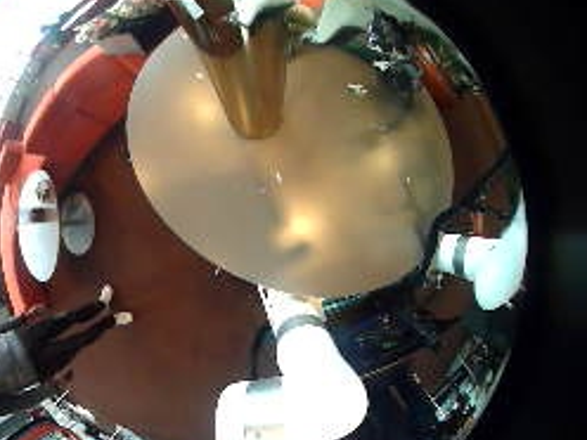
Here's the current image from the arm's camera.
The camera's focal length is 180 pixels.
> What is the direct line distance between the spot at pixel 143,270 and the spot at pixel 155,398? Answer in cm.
151.8 centimetres
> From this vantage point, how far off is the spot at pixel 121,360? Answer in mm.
786 millimetres
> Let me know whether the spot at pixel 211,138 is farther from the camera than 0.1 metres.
Yes
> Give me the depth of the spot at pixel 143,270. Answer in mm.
909 millimetres
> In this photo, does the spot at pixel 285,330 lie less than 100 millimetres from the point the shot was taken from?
No
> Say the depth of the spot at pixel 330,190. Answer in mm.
357 millimetres
